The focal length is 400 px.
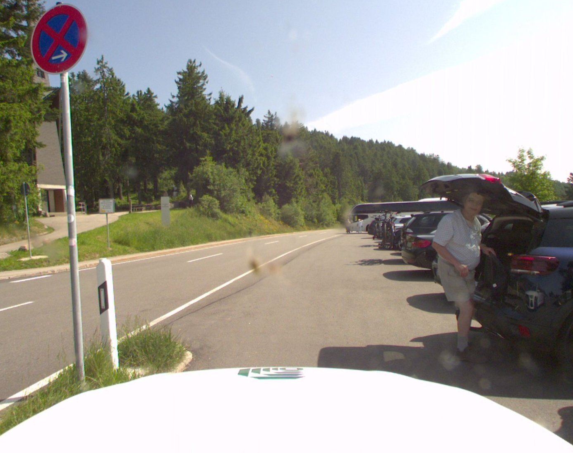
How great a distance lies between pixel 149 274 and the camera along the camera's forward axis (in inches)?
462

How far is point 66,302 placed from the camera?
7.68 m

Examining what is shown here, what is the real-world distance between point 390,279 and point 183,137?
174ft

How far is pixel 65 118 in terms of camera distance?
3.23 metres

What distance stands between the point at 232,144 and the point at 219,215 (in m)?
16.1

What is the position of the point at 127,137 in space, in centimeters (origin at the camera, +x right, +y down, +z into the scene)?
(-2414, -1331, 5874)

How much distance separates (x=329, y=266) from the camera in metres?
12.3

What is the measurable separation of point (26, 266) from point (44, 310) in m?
10.4

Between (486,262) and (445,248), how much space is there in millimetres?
460

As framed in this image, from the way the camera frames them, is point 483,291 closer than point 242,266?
Yes

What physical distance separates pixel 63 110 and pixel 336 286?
6609 mm

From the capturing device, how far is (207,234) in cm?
3485

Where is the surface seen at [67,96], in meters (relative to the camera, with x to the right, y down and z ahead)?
(-1.83, -1.06, 3.21)

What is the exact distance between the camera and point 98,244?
71.0 feet

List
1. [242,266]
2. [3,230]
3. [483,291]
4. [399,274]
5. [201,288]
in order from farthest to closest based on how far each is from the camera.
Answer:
[3,230], [242,266], [399,274], [201,288], [483,291]

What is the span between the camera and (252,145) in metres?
54.1

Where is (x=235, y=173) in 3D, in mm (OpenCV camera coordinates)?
(-6140, -6036, 46133)

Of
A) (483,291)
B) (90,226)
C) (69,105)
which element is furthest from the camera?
(90,226)

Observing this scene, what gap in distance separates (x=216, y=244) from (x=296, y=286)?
2089cm

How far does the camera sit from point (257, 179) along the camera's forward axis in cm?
7803

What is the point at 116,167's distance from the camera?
182 feet

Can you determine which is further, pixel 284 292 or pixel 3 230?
pixel 3 230

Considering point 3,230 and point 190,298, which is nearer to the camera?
point 190,298
